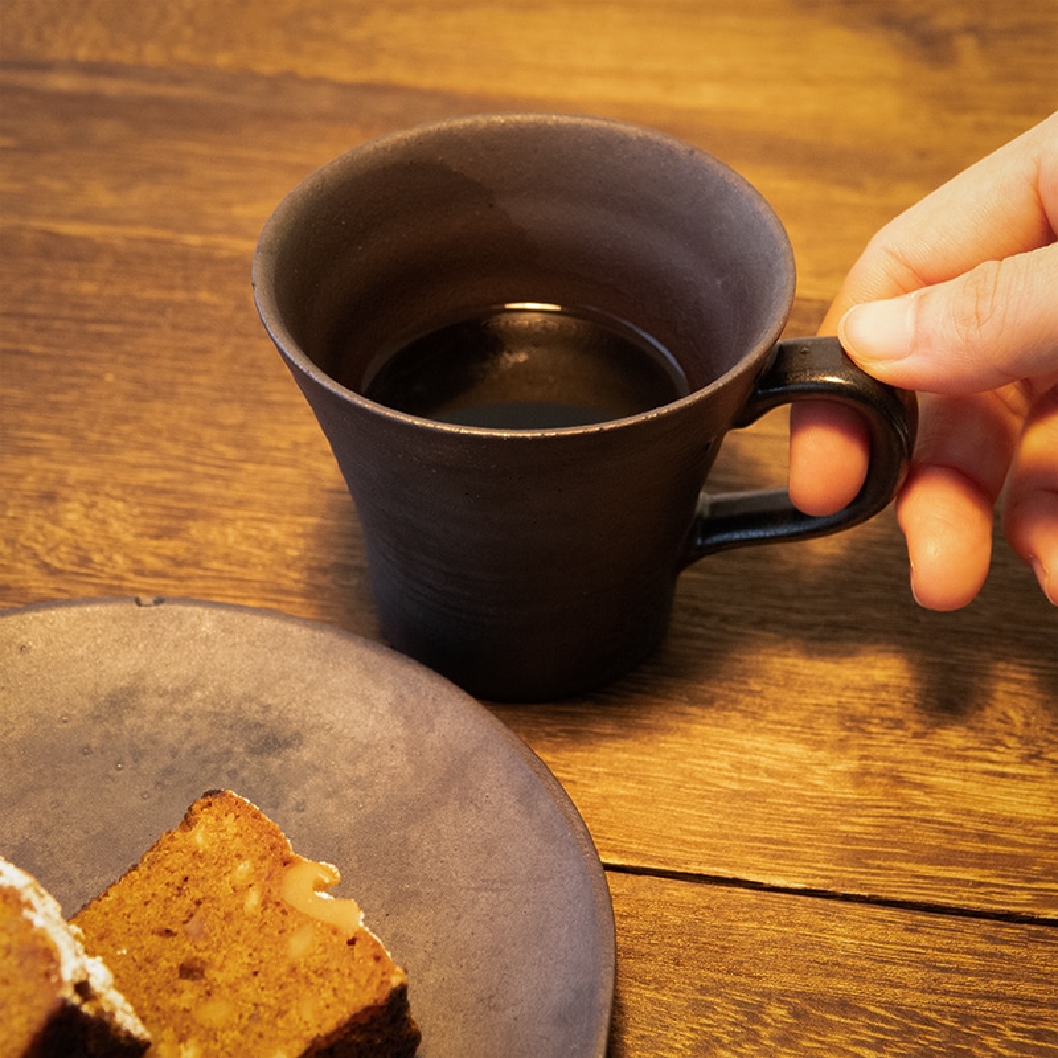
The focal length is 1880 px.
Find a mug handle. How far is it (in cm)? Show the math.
Location: (812, 384)
Endpoints: (688, 564), (873, 378)
Apparent span = √((873 − 688)² + (564 − 378)²) = 262 px
Physical span ≈ 4.4 cm
Distance = focal length × physical span ÷ apparent span = 1880 × 4.4 ÷ 262 = 31.6 cm
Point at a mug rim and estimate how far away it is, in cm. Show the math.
Location: (470, 127)
Endpoints: (255, 258), (795, 274)
Apparent span = √((795 − 255)² + (274 − 258)²) = 540 px
Physical span ≈ 9.0 cm
Distance = focal length × physical span ÷ apparent span = 1880 × 9.0 ÷ 540 = 31.3 cm
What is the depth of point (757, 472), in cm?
39.2
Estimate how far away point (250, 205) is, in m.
0.46
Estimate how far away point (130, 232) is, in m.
0.45
